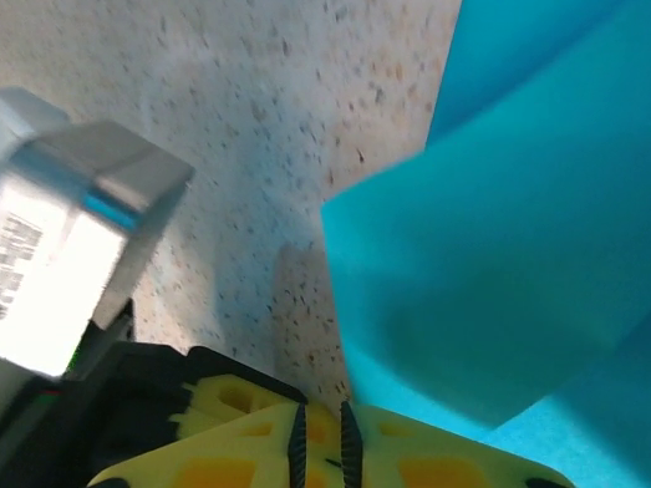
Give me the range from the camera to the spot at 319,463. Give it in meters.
That's 0.128 m.
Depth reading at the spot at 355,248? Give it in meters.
Roughly 0.126 m.
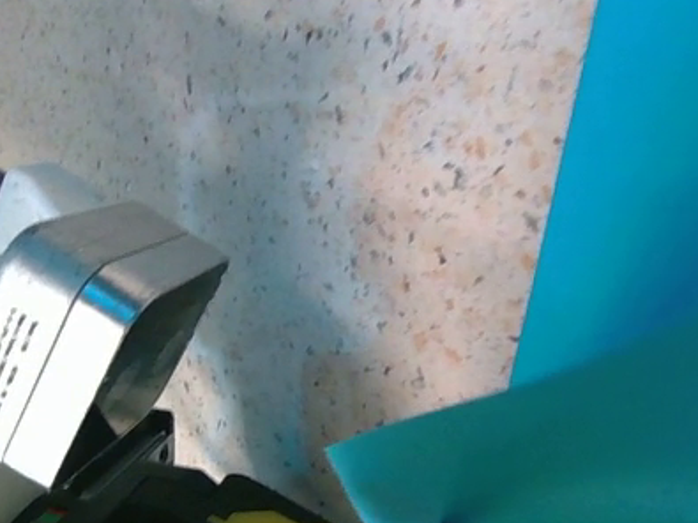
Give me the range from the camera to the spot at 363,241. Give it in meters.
That's 0.147 m.
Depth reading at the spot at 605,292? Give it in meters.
Roughly 0.099 m.
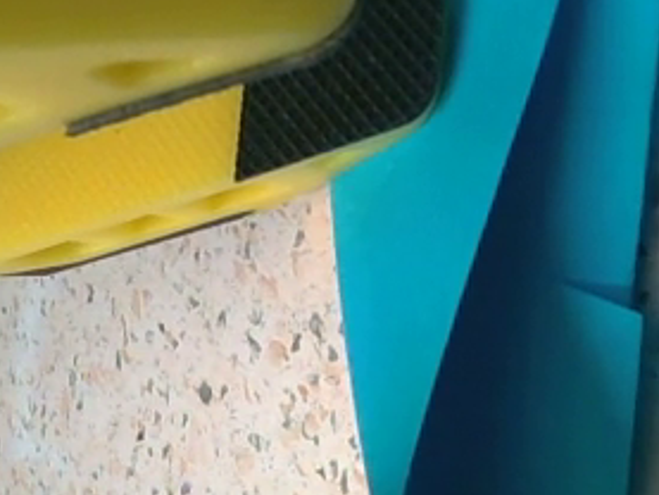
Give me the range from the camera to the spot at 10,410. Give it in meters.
That's 0.211 m.
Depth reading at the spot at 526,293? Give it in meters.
Roughly 0.089 m.
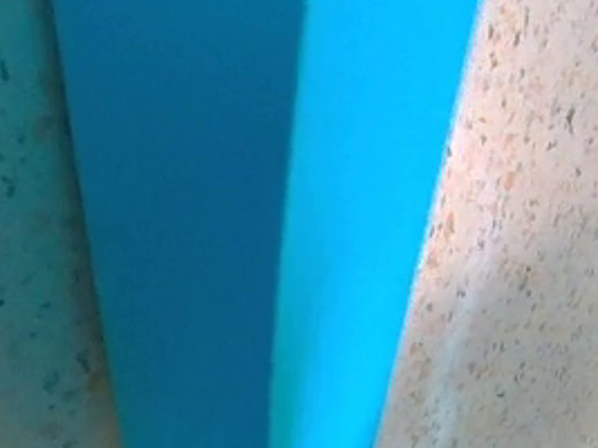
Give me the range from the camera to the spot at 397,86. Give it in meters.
That's 0.117 m.
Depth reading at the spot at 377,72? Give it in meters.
Roughly 0.108 m.
